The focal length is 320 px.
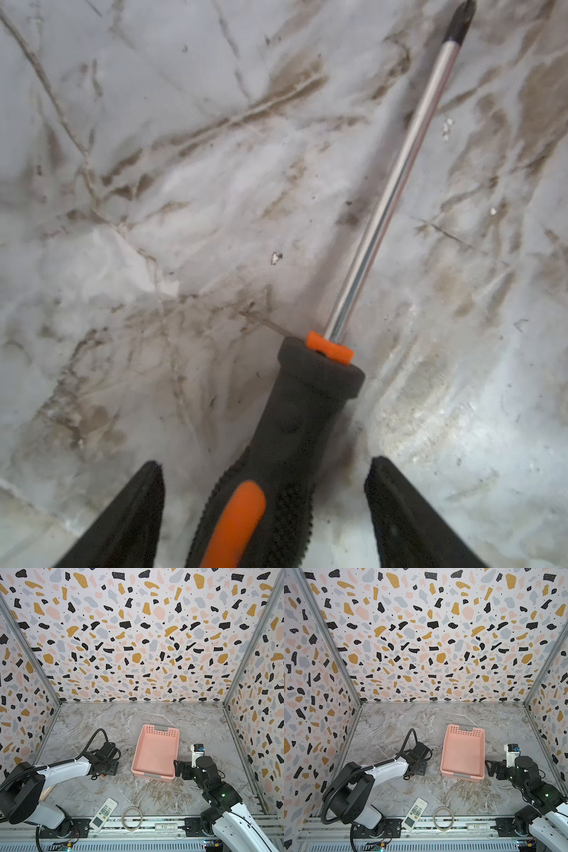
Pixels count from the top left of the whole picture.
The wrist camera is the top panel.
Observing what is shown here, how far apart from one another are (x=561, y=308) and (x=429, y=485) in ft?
0.211

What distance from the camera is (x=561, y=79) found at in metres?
0.096

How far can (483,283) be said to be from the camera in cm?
9.9

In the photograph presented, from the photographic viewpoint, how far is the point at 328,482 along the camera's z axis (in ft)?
0.337

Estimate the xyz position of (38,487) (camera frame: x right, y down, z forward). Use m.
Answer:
(-0.084, 0.065, 0.102)

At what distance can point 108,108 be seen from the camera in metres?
0.097

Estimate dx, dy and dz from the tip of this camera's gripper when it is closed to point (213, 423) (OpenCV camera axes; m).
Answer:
(-0.017, -0.011, 0.009)

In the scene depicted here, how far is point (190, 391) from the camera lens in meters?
0.101

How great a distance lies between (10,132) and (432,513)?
6.00 inches

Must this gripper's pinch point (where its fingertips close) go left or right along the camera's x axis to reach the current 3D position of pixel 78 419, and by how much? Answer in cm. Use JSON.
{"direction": "left", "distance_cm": 6.2}

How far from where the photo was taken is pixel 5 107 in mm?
96

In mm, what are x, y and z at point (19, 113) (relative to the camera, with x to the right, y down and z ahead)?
(-83, -50, 96)

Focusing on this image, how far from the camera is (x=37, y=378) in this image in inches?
3.94

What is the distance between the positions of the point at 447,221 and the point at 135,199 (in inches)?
3.75

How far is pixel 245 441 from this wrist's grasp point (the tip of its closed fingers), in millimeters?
13

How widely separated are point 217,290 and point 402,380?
0.208 ft

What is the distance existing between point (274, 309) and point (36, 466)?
0.314ft

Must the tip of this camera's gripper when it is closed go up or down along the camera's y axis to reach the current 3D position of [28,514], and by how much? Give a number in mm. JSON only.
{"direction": "down", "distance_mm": 20}

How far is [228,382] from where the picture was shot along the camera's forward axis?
10.1cm

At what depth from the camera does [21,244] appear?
98 millimetres

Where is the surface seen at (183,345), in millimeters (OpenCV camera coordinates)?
(-33, 18, 100)

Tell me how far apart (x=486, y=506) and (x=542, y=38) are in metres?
0.130
